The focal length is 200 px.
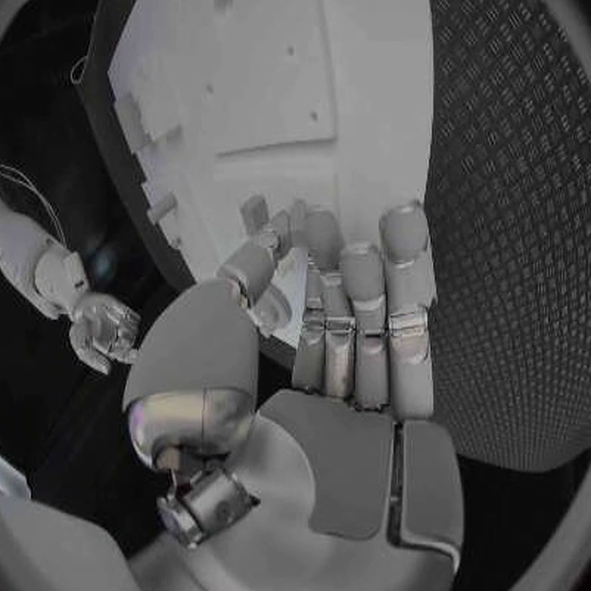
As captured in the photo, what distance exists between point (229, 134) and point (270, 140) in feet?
0.12

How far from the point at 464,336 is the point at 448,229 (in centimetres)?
8.0

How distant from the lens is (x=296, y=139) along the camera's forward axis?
0.332ft

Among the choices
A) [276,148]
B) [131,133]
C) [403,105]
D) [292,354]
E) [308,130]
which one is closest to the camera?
[403,105]

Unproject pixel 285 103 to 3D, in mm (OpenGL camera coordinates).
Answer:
(-5, 84, -91)

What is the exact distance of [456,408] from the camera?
183mm

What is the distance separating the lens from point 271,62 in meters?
0.08

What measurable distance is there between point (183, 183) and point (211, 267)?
120 millimetres

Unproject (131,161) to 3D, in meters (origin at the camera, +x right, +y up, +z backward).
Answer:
(-0.307, 0.197, -0.266)

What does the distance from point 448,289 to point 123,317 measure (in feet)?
1.35

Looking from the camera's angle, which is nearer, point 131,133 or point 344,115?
point 344,115

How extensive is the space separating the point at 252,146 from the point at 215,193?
0.08 m

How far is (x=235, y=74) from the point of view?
0.09 metres

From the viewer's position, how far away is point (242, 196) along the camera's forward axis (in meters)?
0.15

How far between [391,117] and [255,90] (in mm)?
78

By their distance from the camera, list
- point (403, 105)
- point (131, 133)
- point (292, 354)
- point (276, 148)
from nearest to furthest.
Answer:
point (403, 105) < point (276, 148) < point (131, 133) < point (292, 354)

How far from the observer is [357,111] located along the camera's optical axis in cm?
8.3

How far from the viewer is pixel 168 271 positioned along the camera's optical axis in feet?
1.67

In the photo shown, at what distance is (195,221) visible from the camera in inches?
8.52

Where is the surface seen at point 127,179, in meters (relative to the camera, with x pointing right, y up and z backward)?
(-0.377, 0.204, -0.323)

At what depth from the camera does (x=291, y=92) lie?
0.280ft

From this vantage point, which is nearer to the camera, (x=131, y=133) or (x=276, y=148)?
(x=276, y=148)

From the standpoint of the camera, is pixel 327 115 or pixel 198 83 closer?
pixel 327 115
